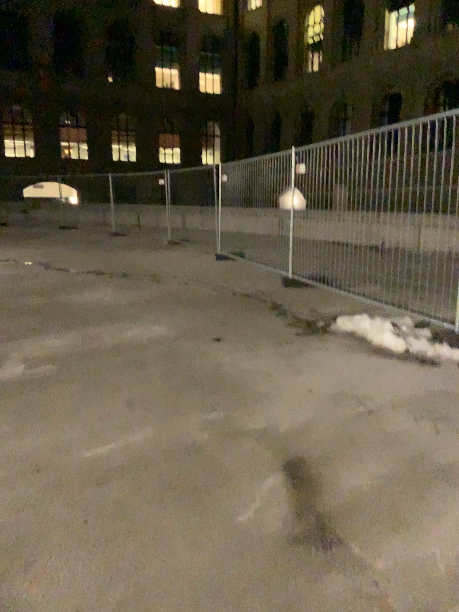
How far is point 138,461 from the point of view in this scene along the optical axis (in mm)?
2510

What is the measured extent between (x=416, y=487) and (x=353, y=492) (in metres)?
0.30

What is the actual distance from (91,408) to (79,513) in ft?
3.55

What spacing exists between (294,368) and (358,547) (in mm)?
1965

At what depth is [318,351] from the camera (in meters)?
4.30

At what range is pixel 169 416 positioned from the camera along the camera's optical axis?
9.93 feet

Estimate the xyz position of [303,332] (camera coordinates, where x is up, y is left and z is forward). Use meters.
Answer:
(-0.32, -0.73, 4.95)

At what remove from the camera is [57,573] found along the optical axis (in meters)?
1.79

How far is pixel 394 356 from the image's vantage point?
4152mm

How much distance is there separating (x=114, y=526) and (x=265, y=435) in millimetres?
1010

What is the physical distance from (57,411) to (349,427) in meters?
1.74

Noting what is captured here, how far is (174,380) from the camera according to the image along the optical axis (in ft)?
11.9

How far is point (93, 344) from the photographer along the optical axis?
4535 millimetres

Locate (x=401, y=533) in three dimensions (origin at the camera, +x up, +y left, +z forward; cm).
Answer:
(-93, -69, 203)

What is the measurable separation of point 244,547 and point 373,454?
0.95m

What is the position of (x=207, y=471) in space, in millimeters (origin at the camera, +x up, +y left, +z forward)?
(-821, 98, 2430)

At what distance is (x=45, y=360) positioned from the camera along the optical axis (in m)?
4.07

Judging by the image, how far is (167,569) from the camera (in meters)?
1.83
